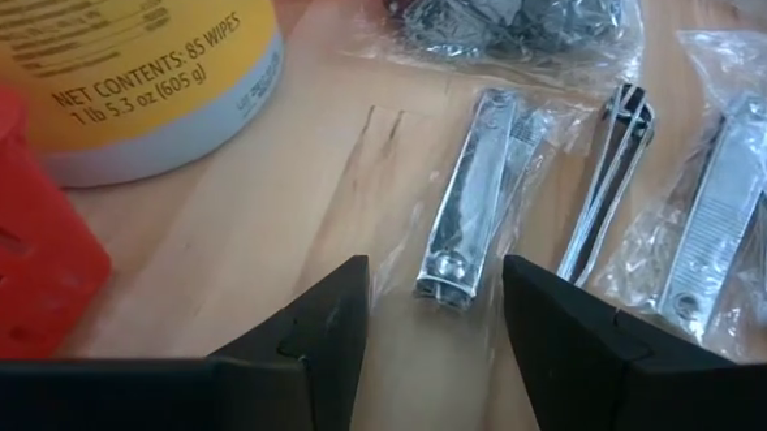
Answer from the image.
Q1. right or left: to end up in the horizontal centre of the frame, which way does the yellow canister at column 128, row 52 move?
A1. right

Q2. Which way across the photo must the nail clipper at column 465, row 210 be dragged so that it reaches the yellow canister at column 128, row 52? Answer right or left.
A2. left

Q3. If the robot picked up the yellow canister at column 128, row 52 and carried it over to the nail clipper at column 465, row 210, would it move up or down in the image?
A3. down

